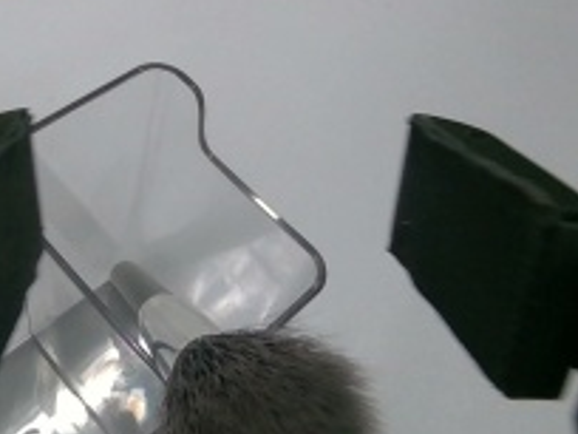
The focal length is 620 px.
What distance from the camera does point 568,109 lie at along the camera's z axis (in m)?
0.33

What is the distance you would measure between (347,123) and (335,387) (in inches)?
8.74

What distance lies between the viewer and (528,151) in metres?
0.31

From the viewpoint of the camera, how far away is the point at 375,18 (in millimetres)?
334

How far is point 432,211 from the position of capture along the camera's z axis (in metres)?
0.11

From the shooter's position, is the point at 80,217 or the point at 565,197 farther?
the point at 80,217

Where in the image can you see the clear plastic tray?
(151, 228)

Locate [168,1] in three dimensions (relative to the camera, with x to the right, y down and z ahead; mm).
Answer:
(-60, -107, 299)

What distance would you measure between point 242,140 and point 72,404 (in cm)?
13.1

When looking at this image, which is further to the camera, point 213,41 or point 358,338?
point 213,41

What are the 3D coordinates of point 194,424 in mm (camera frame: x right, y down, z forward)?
(-11, 24, 71)

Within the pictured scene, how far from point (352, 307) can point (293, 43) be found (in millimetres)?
139

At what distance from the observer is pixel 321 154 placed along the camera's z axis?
0.27 metres

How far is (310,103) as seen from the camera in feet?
0.94

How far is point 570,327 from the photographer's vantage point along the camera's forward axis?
89 mm

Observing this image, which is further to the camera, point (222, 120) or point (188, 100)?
point (222, 120)

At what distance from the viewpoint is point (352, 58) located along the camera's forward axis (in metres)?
0.31

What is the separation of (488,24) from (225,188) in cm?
26.4
